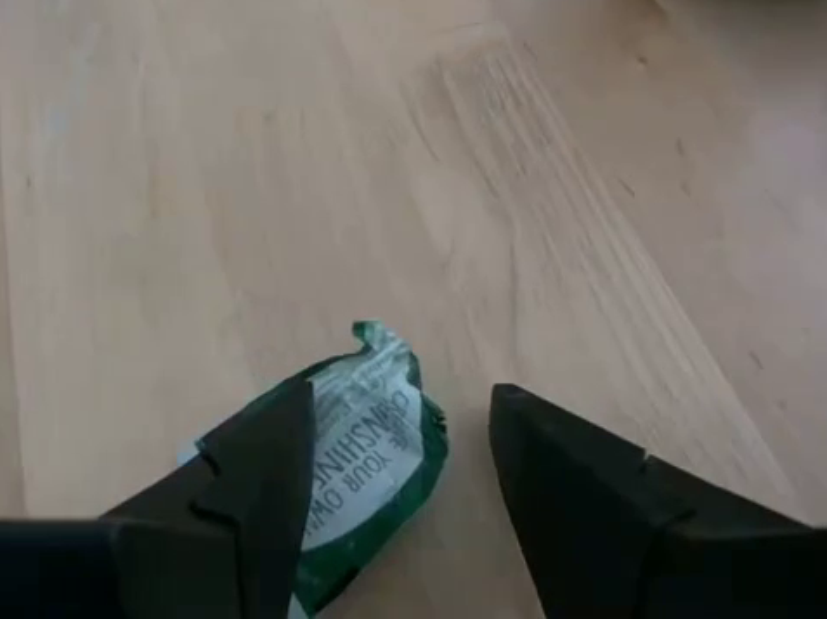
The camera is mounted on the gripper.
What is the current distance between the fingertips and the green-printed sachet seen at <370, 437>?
0.6 inches.
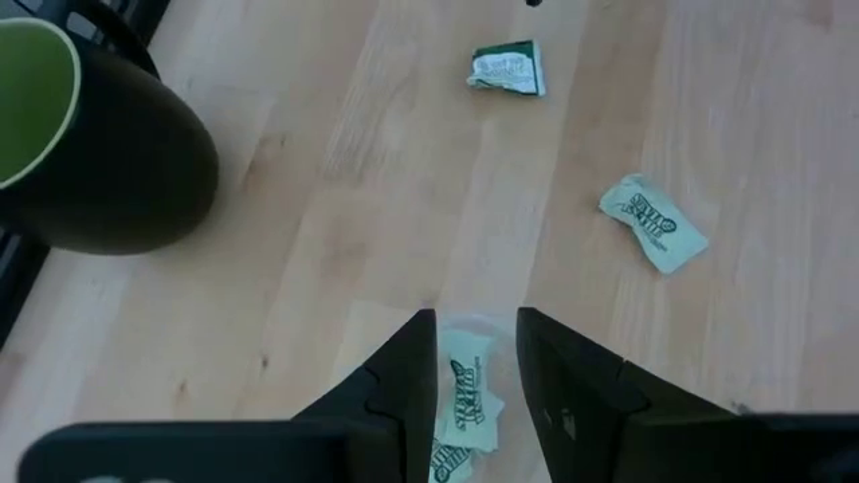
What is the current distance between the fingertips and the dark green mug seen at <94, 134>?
7.1 inches.
